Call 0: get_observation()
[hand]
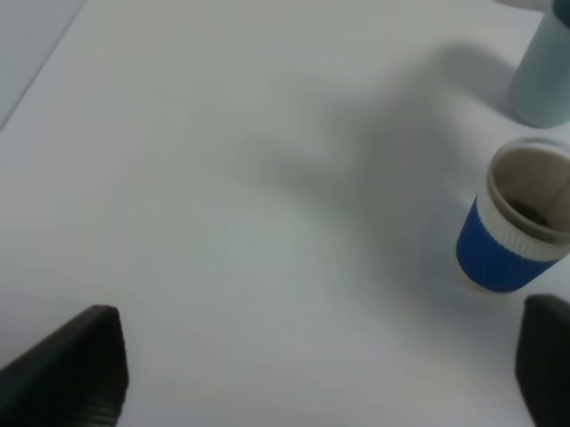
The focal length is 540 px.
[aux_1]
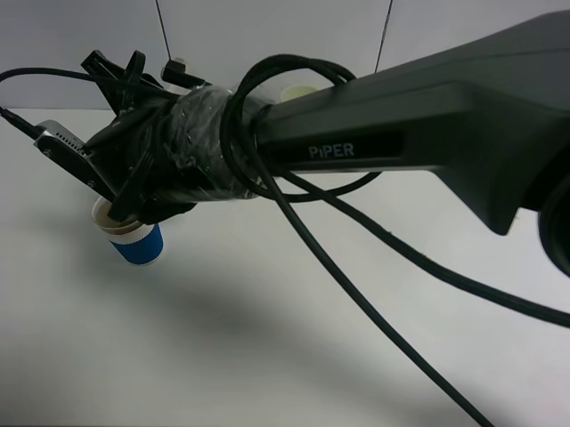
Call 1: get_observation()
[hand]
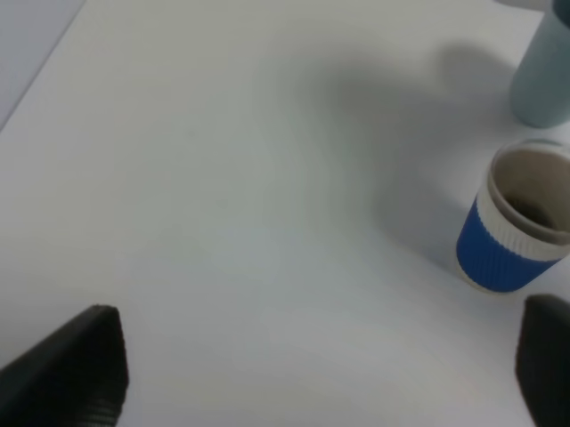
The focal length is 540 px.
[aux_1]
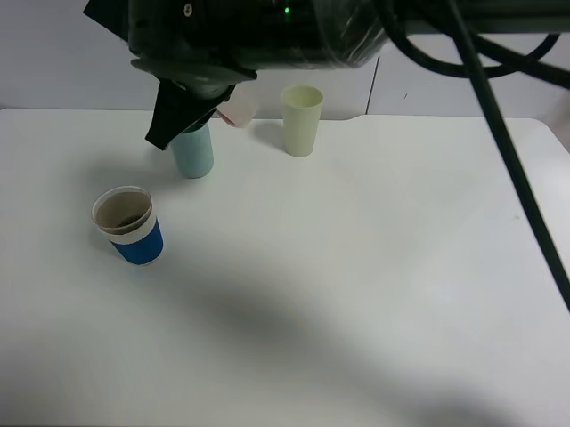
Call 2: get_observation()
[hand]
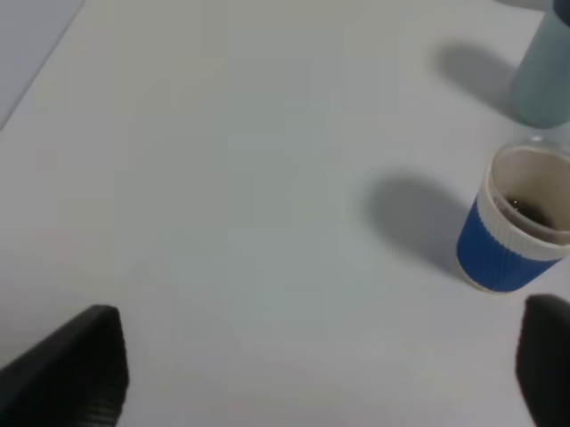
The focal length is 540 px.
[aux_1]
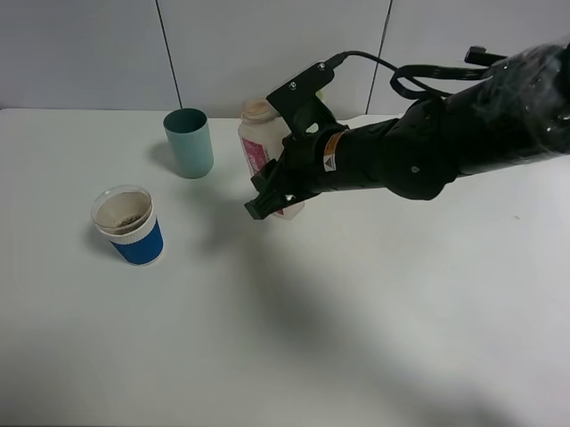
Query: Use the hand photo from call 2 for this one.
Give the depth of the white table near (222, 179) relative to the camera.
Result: The camera's distance to the white table near (222, 179) comes out to 49.9 cm.
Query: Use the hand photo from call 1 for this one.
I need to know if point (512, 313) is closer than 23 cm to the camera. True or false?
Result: false
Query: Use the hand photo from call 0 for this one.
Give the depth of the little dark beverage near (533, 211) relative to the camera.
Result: The little dark beverage near (533, 211) sits 39.5 cm from the camera.
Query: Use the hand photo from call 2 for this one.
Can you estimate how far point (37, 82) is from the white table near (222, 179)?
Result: Between the white table near (222, 179) and point (37, 82), the distance is 23.7 cm.
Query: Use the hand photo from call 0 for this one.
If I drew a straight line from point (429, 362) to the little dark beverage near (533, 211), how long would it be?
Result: The segment joining point (429, 362) and the little dark beverage near (533, 211) has a length of 13.3 cm.
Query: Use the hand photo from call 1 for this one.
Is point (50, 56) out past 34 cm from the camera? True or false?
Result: true
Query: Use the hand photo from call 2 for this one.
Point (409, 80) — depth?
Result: In camera coordinates, point (409, 80) has a depth of 57.8 cm.
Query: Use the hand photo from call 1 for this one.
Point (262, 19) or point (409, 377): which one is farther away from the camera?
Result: Of point (262, 19) and point (409, 377), the camera is farther from point (262, 19).
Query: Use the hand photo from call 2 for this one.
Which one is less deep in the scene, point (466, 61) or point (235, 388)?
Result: Out of point (466, 61) and point (235, 388), closest to the camera is point (235, 388).
